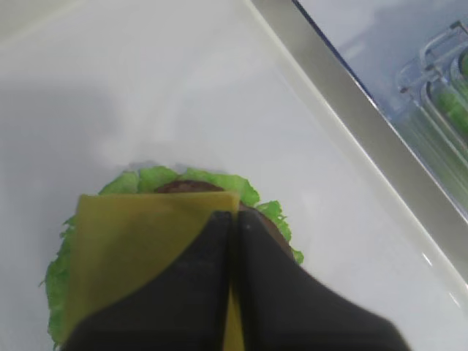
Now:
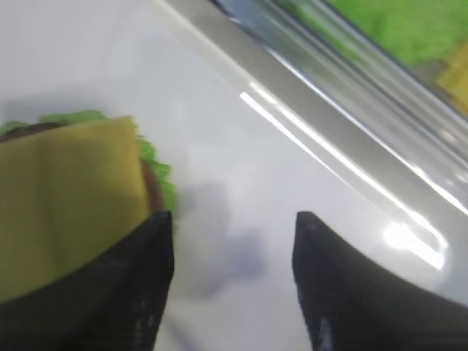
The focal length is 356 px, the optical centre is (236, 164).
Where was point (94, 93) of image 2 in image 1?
[236, 156]
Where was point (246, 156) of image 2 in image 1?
[370, 262]
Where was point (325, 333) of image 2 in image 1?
on the gripper
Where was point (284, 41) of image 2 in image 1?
[448, 167]
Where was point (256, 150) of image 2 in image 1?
[381, 258]
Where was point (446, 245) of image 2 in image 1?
out of view
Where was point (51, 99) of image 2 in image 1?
[193, 150]
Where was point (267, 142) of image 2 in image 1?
[394, 254]
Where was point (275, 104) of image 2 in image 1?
[411, 217]
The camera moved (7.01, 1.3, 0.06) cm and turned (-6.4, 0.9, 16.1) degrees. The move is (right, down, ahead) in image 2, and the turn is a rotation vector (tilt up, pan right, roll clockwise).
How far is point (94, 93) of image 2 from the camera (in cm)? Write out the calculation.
In image 1: (236, 156)
Lens distortion: small
Corrected for the turn = (236, 156) rotated by (6.4, -0.9, -16.1) degrees = (223, 118)
Disparity in x = 223 - 94 = 129 px
Pixels from centre = 223 - 236 = -13 px
Depth = (focal length * move right - pixels from centre * move ahead) / disparity = (356 * 7.01 - (-13) * 0.06) / 129 = (2495.56 - (-0.78)) / 129 = 2496.34 / 129 = 19.4 cm
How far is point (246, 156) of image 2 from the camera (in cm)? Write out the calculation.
In image 1: (370, 262)
Lens distortion: small
Corrected for the turn = (370, 262) rotated by (6.4, -0.9, -16.1) degrees = (377, 182)
Disparity in x = 377 - 246 = 131 px
Pixels from centre = 377 - 236 = 141 px
Depth = (focal length * move right - pixels from centre * move ahead) / disparity = (356 * 7.01 - 141 * 0.06) / 131 = (2495.56 - 8.46) / 131 = 2487.1 / 131 = 19.0 cm
